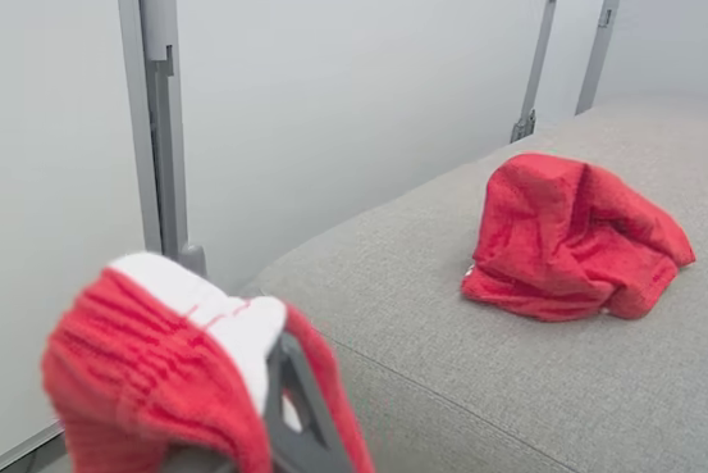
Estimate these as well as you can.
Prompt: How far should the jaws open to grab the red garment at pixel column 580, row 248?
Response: 11.5 centimeters.

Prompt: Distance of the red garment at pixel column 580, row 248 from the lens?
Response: 47.5 centimeters.

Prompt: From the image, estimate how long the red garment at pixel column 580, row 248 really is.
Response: 16.3 centimeters.

